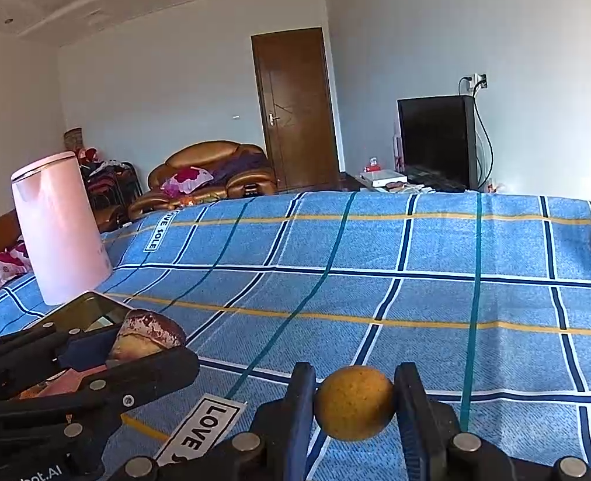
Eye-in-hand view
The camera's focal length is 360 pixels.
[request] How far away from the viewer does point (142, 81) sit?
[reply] Approximately 390.0 centimetres
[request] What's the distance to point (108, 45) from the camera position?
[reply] Approximately 366.7 centimetres
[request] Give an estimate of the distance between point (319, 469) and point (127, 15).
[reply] Approximately 496.4 centimetres
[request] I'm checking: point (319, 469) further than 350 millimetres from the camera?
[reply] Nope
